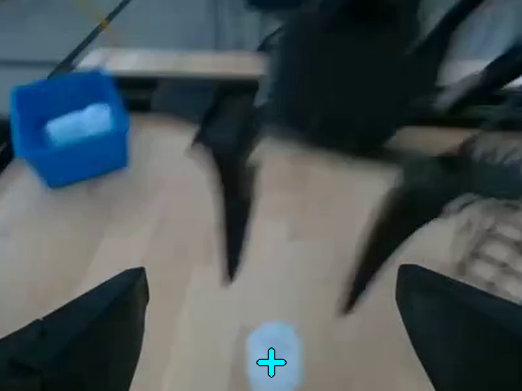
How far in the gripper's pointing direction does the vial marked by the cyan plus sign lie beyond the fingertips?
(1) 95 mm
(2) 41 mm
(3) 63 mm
1

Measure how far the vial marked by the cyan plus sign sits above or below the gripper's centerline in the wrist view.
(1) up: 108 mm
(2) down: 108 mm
2

